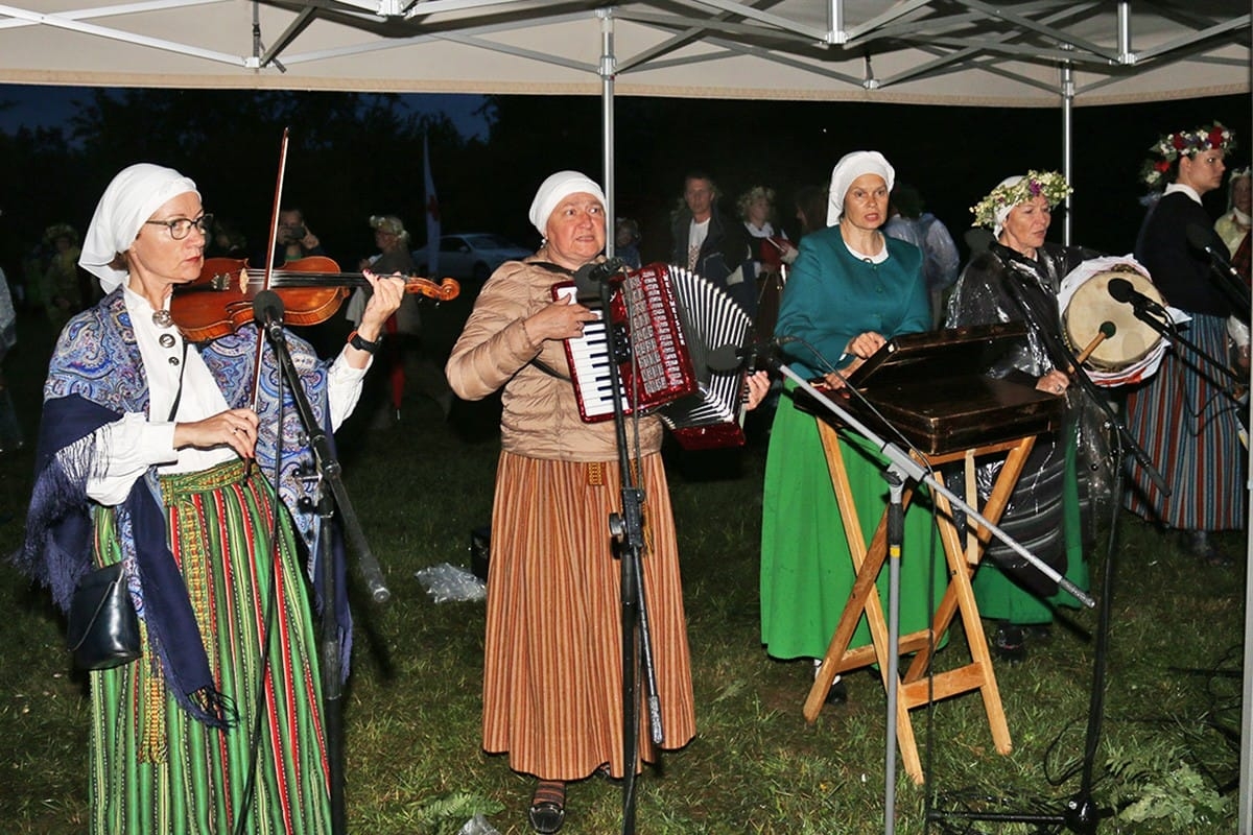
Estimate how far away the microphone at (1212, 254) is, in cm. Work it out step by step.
Opposite edges: (1191, 222), (1232, 277)
Real size parallel to the image plane ≈ 20.2 cm
Size in the image = √((1232 − 1191)² + (277 − 222)²) = 69 px
Focal length ≈ 1320 px
Distance from the camera = focal length × real size / size in the image = 1320 × 20.2 / 69 = 386.4 cm
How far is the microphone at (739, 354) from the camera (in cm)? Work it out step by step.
Opposite edges: (705, 359), (781, 355)
Real size parallel to the image plane ≈ 19.3 cm
Size in the image = √((781 − 705)² + (359 − 355)²) = 76 px
Distance from the camera = focal length × real size / size in the image = 1320 × 19.3 / 76 = 335.2 cm
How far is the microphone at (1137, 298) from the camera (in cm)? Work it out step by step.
Opposite edges: (1108, 281), (1162, 315)
Real size parallel to the image plane ≈ 18.8 cm
Size in the image = √((1162 − 1108)² + (315 − 281)²) = 64 px
Distance from the camera = focal length × real size / size in the image = 1320 × 18.8 / 64 = 387.8 cm
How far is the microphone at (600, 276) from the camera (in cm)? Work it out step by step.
Opposite edges: (573, 277), (625, 277)
Real size parallel to the image plane ≈ 12.6 cm
Size in the image = 625 − 573 = 52 px
Distance from the camera = focal length × real size / size in the image = 1320 × 12.6 / 52 = 319.8 cm
